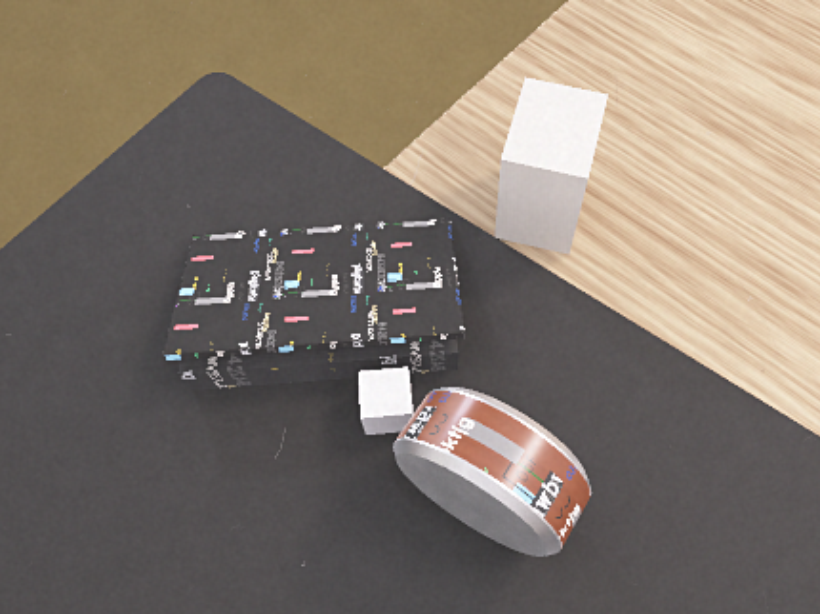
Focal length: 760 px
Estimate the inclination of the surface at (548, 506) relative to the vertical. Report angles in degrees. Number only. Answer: 45
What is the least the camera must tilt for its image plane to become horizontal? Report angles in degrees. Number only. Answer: 29
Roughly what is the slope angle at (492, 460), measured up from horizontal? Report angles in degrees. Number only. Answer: 4
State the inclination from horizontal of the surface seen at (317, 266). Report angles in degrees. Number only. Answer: 19
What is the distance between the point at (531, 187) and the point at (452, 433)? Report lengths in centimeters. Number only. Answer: 15.1
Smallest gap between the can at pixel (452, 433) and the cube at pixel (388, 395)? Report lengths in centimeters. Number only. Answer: 1.0
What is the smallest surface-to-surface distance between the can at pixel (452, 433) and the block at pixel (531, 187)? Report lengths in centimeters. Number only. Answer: 12.0
